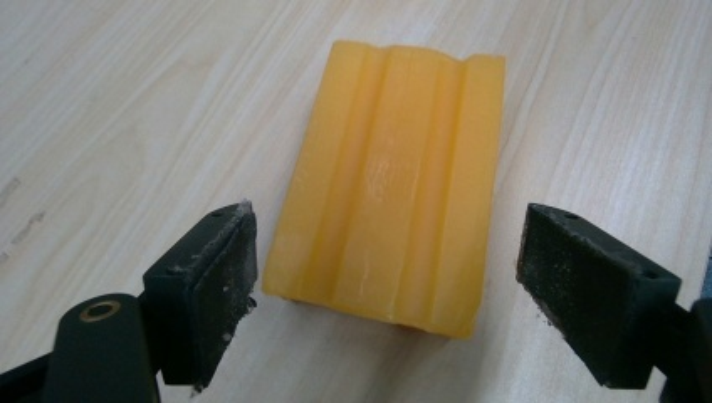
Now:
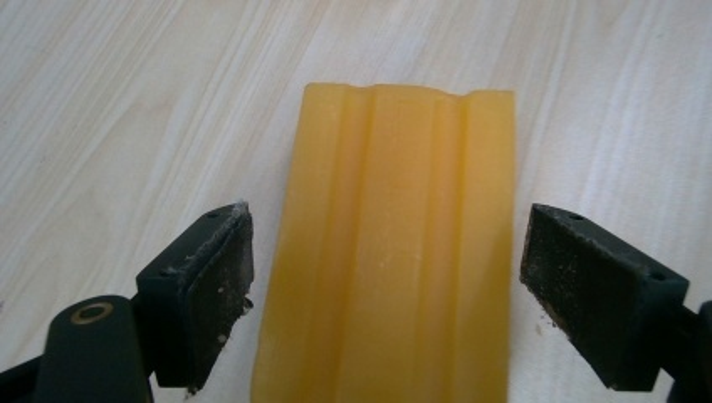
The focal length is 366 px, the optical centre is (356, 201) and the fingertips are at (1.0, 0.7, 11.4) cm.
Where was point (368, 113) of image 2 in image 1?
[383, 70]
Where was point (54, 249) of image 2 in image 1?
[95, 171]
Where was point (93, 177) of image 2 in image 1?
[136, 116]
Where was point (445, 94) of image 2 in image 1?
[449, 58]
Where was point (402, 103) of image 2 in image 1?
[412, 61]
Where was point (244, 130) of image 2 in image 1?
[273, 87]
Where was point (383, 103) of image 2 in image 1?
[396, 60]
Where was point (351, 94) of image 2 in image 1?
[370, 53]
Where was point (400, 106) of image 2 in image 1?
[410, 64]
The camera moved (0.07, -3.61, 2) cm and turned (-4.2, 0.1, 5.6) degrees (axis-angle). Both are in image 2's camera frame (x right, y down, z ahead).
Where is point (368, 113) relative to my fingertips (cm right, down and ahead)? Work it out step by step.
In image 1: (383, 70)
Lens distortion: small
Corrected for the turn = (383, 70) rotated by (4.2, -0.1, -5.6) degrees = (369, 37)
Disparity in y = 37 − 113 = -76 px
Pixels from centre = 37 − 201 = -164 px
Depth = (focal length × move down − pixels from centre × move ahead) ÷ disparity = (366 × (-3.61) − (-164) × 2) ÷ (-76) = (-1321.26 − (-328)) ÷ (-76) = -993.26 ÷ (-76) = 13.1 cm
Right of the camera = (x − centre x) × depth ÷ focal length = (368 − 356) × 13.1 ÷ 366 = 0.4 cm
Down from the camera = (y − centre y) × depth ÷ focal length = (113 − 201) × 13.1 ÷ 366 = -3.1 cm
From the fingertips = (right, down, depth) − fingertips = (0.4, -3.1, 13.1) − (1.0, 0.7, 11.4) = (-0.6, -3.8, 1.7) cm
Between the fingers? no
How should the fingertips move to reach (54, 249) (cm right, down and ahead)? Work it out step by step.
In image 1: (95, 171)
Lens distortion: small
Corrected for the turn = (95, 171) rotated by (4.2, -0.1, -5.6) degrees = (89, 170)
Disparity in y = 170 − 249 = -79 px
Pixels from centre = 170 − 201 = -31 px
Depth = (focal length × move down − pixels from centre × move ahead) ÷ disparity = (366 × (-3.61) − (-31) × 2) ÷ (-79) = (-1321.26 − (-62)) ÷ (-79) = -1259.26 ÷ (-79) = 15.9 cm
Right of the camera ≈ -13.3 cm
Down from the camera ≈ 2.1 cm
From the fingertips = (right, down, depth) − fingertips = (-13.3, 2.1, 15.9) − (1.0, 0.7, 11.4) = (-14.3, 1.4, 4.5) cm
Between the fingers? no
